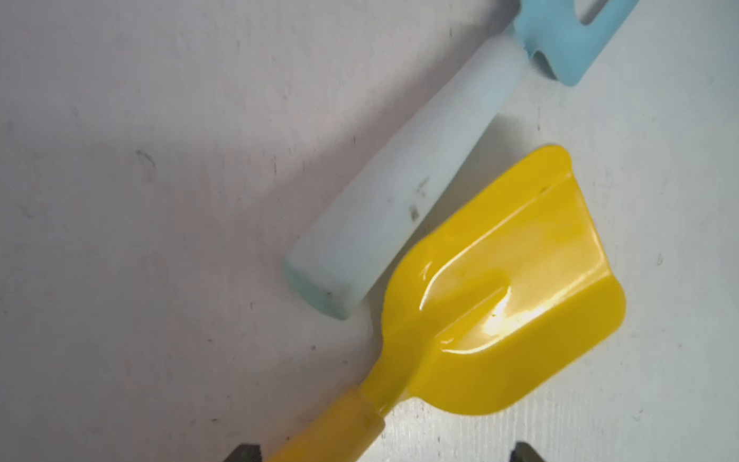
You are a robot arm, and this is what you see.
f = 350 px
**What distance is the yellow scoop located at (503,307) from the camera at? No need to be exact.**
Close to 12 centimetres.

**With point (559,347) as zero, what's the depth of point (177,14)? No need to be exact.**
Just about -3 centimetres.

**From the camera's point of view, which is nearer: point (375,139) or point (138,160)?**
I'd say point (138,160).

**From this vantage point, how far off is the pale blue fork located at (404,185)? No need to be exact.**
The pale blue fork located at (404,185) sits about 11 centimetres away.

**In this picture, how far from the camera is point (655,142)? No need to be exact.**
It's about 18 centimetres away.

